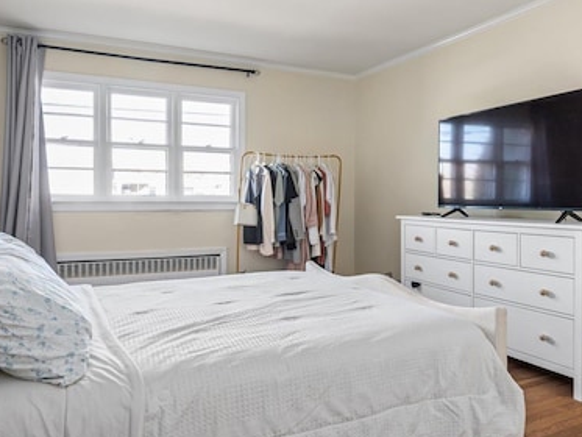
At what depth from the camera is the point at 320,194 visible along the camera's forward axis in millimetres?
4412

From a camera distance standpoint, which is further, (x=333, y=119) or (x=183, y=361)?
(x=333, y=119)

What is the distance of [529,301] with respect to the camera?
9.10 feet

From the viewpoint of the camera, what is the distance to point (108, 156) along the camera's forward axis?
4028 millimetres

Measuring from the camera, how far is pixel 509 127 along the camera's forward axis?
310cm

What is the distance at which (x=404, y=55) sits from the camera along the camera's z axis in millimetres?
4355

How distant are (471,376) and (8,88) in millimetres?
3765

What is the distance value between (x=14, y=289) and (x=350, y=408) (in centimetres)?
106

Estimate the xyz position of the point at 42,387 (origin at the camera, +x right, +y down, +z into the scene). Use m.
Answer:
(-0.63, 0.43, 1.18)

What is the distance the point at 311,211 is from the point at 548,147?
2.03 meters

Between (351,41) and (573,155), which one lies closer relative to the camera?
(573,155)

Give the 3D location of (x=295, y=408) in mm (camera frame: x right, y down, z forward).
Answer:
(13, 575, 1429)

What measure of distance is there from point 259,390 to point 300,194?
3.00 meters

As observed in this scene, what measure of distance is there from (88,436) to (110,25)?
332cm

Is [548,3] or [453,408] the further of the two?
[548,3]

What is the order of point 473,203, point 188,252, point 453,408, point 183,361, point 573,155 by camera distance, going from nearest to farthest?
point 183,361 → point 453,408 → point 573,155 → point 473,203 → point 188,252

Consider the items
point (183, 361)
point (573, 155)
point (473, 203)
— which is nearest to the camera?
point (183, 361)

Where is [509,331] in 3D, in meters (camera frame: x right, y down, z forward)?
(1.35, 0.70, 2.92)

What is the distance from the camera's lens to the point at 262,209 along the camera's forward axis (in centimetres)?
419

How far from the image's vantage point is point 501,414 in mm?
1785

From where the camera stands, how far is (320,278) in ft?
8.76

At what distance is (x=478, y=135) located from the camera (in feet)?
11.0

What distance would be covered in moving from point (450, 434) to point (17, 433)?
1.37 meters
